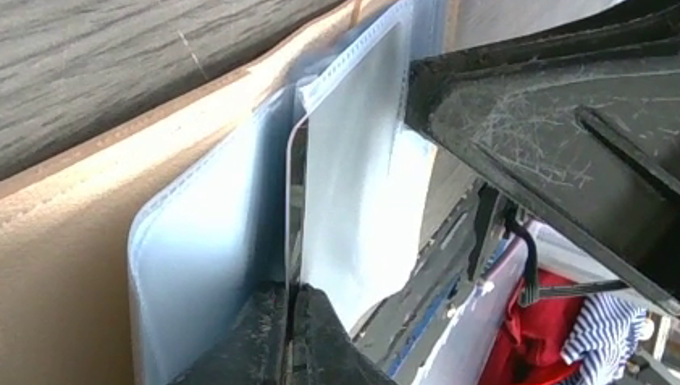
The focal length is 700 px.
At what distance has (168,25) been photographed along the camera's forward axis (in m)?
0.10

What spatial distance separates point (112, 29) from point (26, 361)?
0.142 ft

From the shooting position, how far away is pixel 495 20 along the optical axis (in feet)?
0.89

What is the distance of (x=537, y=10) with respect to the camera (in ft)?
1.12

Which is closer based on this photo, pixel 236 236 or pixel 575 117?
pixel 236 236

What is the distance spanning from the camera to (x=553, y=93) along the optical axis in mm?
154

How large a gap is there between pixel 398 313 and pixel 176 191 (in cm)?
21.1

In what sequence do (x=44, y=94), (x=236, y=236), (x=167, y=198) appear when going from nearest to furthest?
(x=44, y=94) → (x=167, y=198) → (x=236, y=236)

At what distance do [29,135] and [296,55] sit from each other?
58mm

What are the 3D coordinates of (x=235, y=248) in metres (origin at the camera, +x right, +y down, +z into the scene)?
(-0.018, 0.010, 0.121)

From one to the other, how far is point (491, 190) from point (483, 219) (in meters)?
0.02

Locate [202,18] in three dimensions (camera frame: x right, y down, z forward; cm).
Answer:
(-2.0, -2.5, 10.2)

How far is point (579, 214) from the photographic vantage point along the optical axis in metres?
0.17

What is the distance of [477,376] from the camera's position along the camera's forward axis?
801 millimetres

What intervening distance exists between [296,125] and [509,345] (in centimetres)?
74.7

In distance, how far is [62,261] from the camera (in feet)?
0.28

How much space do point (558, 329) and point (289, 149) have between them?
750mm

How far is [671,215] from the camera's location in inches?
6.85

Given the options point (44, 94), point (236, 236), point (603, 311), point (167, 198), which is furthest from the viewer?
point (603, 311)

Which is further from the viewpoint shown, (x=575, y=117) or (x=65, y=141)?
(x=575, y=117)

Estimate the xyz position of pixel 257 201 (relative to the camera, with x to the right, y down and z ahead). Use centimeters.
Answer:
(-1.5, 0.2, 12.4)

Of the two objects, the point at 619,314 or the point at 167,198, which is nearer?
the point at 167,198

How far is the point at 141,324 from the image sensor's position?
10.0 centimetres
